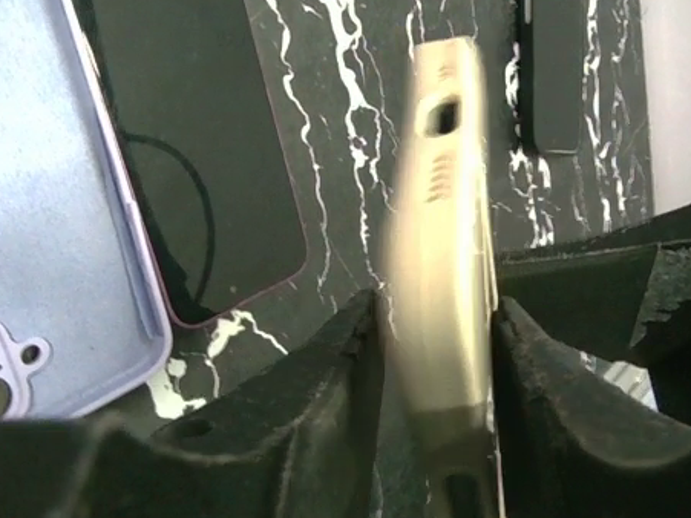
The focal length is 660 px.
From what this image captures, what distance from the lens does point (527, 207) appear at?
17.74 inches

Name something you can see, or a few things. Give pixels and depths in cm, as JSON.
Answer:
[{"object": "purple-rimmed phone", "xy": [183, 115], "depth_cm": 25.9}, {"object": "black phone", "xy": [553, 39], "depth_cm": 43.8}]

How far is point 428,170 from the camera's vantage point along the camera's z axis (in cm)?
11.3

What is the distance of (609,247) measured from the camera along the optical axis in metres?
0.168

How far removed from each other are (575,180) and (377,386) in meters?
0.423

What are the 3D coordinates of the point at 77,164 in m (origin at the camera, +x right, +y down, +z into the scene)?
(-0.088, -0.032, 0.234)

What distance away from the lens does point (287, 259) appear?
299 millimetres

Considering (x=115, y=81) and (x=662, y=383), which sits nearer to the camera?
(x=662, y=383)

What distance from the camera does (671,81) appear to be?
23.85 inches

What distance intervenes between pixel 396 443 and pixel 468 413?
27.5 centimetres

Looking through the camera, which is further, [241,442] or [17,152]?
[17,152]

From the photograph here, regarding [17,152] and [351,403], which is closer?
[351,403]

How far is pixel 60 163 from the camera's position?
0.230 meters

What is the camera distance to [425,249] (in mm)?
103

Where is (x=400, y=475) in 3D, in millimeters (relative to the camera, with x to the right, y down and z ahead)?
(32, 120, 373)

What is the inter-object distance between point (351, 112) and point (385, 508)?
0.212m

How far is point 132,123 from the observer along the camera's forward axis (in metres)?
0.245

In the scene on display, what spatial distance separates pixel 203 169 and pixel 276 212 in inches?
1.59
